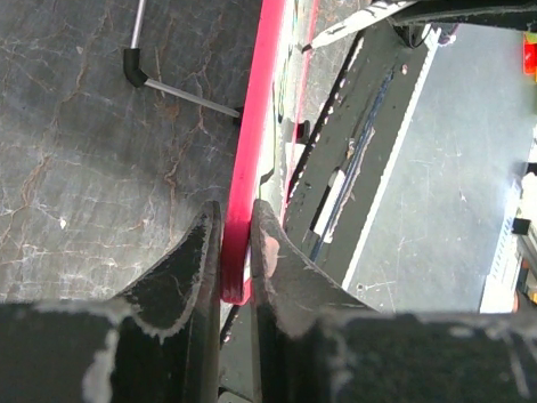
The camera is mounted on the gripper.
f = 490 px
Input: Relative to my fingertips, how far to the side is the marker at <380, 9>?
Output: right 83 mm
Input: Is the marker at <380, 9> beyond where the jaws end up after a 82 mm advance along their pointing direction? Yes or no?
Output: yes
